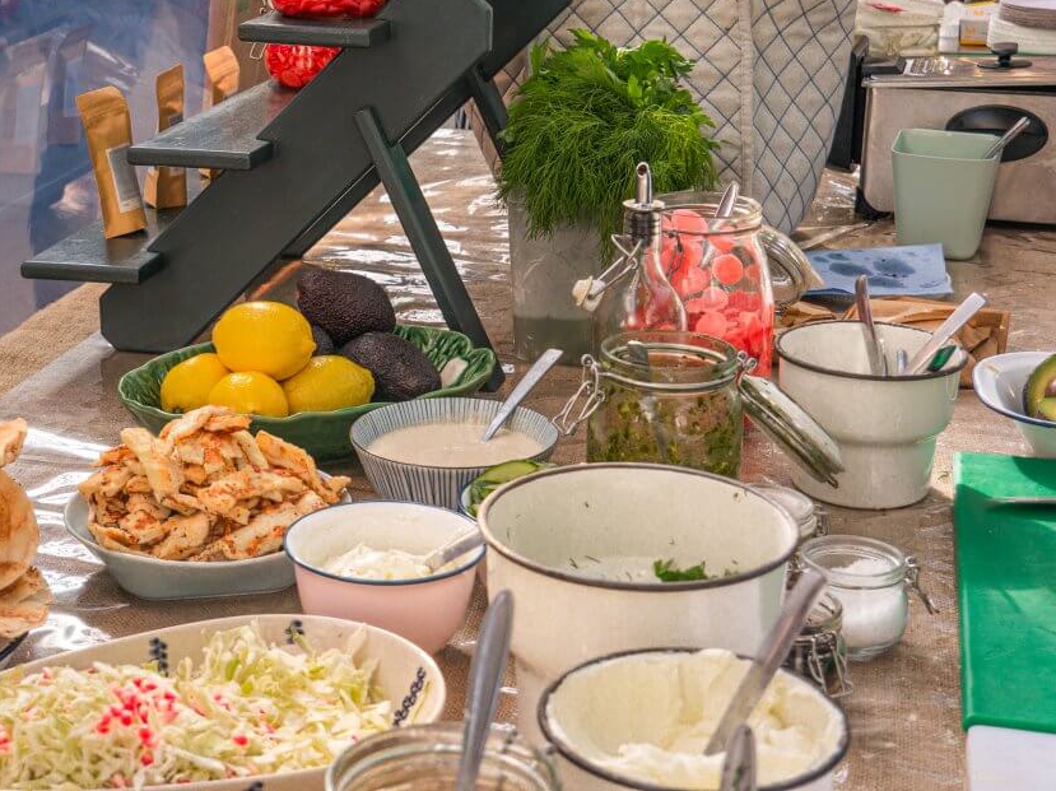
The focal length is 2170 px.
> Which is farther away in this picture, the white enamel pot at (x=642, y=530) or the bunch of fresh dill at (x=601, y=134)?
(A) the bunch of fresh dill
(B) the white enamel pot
(A)
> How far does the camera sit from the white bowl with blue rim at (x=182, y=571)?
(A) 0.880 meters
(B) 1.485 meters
(B)
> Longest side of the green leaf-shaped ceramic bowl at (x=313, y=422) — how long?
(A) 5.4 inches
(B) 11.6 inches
(B)
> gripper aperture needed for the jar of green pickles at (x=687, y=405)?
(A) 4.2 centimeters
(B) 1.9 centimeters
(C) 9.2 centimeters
(C)
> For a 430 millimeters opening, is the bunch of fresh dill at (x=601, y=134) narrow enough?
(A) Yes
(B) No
(A)
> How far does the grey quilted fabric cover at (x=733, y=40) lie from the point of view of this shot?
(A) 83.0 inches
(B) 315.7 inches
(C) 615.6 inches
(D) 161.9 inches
(A)
